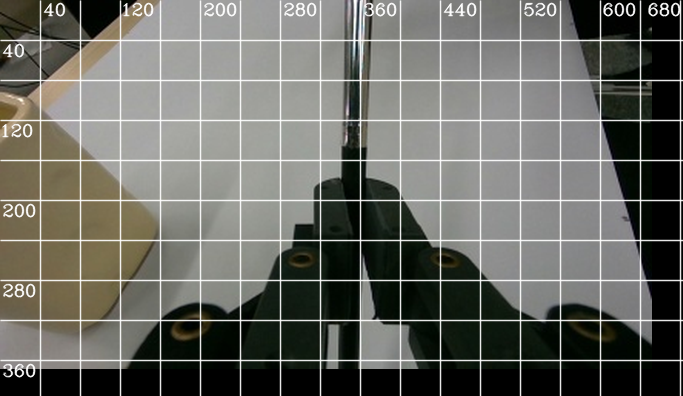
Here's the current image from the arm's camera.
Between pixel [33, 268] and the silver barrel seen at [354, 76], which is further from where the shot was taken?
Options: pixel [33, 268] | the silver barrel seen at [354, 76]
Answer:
pixel [33, 268]
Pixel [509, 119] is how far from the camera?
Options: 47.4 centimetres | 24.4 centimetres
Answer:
24.4 centimetres
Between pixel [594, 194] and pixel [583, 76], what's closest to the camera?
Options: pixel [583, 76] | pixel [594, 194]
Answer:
pixel [594, 194]
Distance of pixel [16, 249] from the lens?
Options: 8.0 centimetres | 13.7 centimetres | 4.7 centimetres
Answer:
13.7 centimetres
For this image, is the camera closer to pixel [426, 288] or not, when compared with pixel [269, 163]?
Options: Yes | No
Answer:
Yes
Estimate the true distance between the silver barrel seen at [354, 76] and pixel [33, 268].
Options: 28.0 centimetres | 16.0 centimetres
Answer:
16.0 centimetres
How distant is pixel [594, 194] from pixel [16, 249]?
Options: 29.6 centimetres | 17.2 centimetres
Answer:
29.6 centimetres
